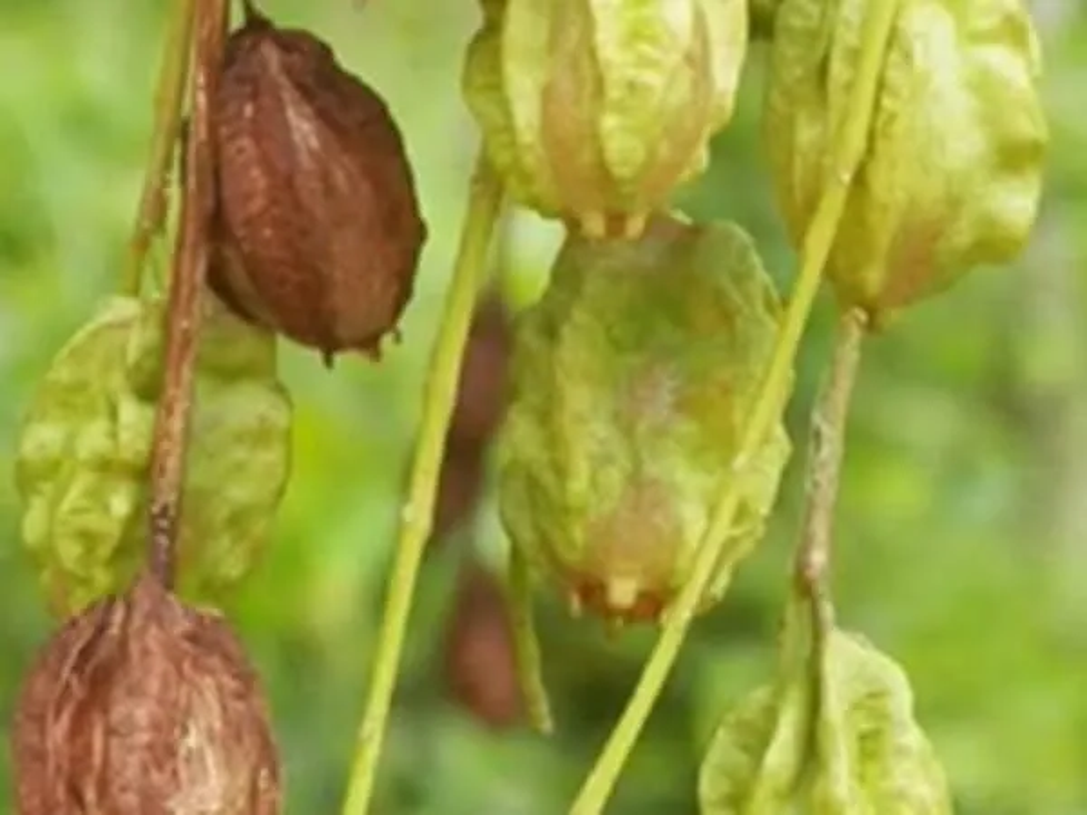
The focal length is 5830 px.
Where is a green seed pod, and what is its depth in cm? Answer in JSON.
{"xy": [640, 412], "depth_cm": 38.8}
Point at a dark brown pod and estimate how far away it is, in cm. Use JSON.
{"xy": [482, 652], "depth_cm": 62.5}
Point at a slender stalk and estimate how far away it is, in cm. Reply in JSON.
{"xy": [827, 468], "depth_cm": 37.9}
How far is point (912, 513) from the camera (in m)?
0.749
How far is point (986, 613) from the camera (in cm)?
70.7
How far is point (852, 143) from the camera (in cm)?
36.7
